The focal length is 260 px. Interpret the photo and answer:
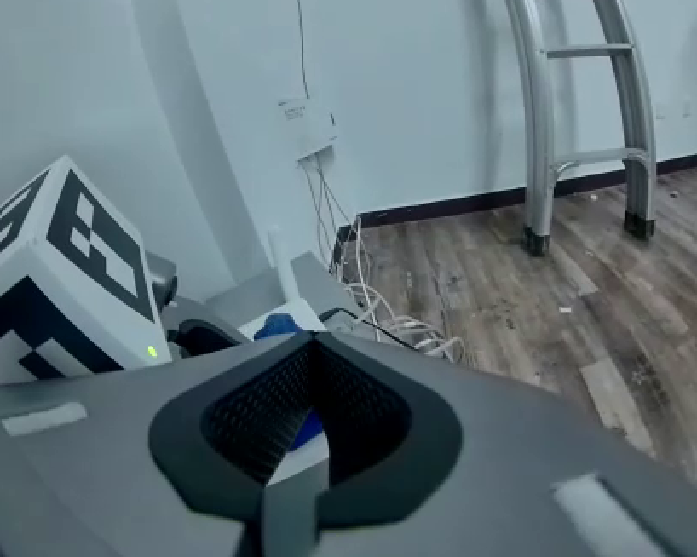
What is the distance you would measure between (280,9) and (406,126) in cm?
71.5

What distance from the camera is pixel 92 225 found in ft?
0.23

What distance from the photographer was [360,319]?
1.013 ft

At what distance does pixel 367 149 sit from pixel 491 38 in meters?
0.73

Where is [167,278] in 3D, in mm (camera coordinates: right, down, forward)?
(-92, 4, 117)

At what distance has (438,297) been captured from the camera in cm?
85.2

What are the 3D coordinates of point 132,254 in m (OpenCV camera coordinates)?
(-0.097, -0.006, 0.095)

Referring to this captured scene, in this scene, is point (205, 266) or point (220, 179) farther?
point (205, 266)

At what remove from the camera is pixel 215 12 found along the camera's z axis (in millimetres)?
321

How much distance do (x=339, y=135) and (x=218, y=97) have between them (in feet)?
2.39

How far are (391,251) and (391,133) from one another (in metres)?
0.52

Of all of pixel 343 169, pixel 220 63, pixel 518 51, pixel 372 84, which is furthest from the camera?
pixel 343 169

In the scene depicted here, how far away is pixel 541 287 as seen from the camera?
0.76m

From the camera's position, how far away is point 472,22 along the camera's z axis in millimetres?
669

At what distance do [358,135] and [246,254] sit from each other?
783mm

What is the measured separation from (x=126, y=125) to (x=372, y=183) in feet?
3.30

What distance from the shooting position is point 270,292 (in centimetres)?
41.3

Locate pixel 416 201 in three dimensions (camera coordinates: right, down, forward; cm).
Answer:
(33.3, -35.6, 119.1)

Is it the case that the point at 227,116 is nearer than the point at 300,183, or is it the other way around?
the point at 227,116

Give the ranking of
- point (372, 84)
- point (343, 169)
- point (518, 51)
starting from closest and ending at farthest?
point (518, 51), point (372, 84), point (343, 169)

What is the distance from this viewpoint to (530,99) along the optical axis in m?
0.65

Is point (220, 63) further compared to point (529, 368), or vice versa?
point (529, 368)

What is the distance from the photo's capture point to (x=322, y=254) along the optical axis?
922 millimetres
